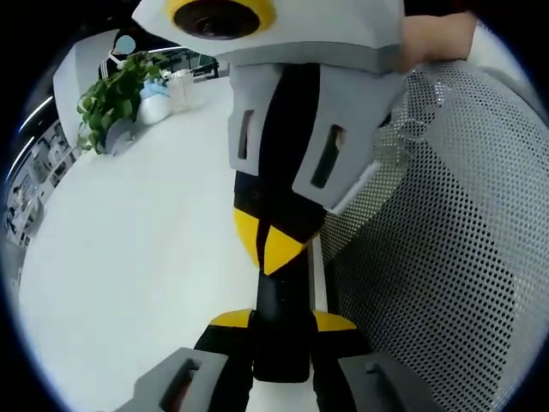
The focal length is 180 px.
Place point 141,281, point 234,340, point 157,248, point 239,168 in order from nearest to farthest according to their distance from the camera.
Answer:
1. point 234,340
2. point 239,168
3. point 141,281
4. point 157,248

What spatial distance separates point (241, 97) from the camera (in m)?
0.078

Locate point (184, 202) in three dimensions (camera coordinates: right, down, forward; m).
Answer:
(-0.117, -0.018, 0.194)

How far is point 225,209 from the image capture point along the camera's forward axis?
0.614ft

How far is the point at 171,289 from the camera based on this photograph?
0.132 meters

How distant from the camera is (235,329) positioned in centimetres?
7.9

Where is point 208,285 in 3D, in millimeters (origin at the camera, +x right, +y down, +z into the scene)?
(-64, 57, 138)

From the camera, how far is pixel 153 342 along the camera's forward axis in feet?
0.324

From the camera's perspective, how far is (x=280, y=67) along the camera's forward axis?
6.2 cm

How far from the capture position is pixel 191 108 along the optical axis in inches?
16.86

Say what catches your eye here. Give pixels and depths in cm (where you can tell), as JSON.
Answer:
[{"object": "slim black remote control", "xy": [279, 323], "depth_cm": 9.5}, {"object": "potted plant", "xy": [116, 90]}, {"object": "small white cup", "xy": [183, 85], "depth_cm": 35.0}]

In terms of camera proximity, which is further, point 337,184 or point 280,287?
point 280,287

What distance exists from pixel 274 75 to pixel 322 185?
58 millimetres

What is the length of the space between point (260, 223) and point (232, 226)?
7.2 centimetres

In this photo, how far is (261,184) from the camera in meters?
0.099

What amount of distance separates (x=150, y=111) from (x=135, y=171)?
0.980 feet

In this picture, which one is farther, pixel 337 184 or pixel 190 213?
pixel 190 213

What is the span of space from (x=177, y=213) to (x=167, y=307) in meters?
0.107
